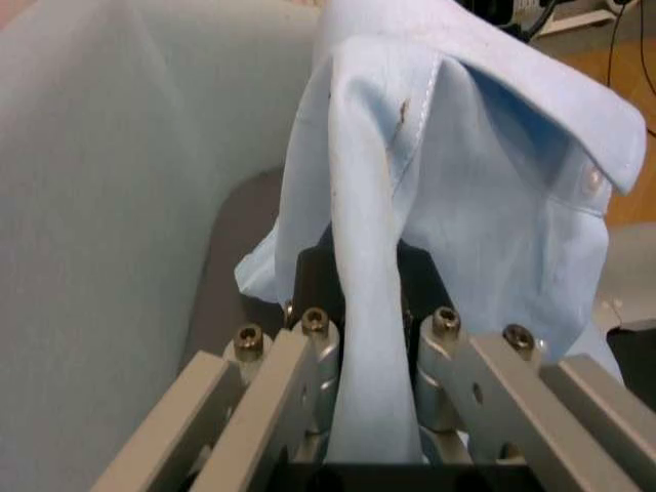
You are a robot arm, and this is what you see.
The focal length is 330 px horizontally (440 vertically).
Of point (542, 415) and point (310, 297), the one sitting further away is point (310, 297).
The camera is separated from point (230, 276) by 0.685 m.
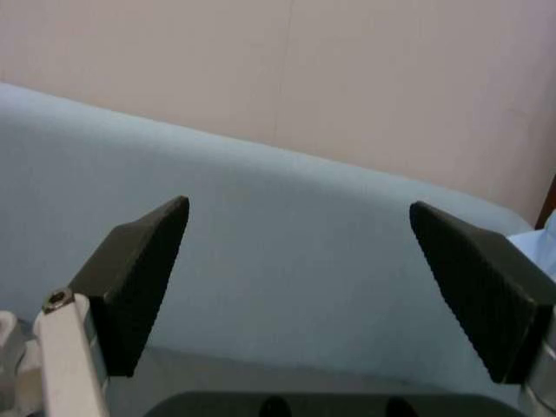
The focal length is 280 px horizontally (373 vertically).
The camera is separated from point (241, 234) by 0.306 m.
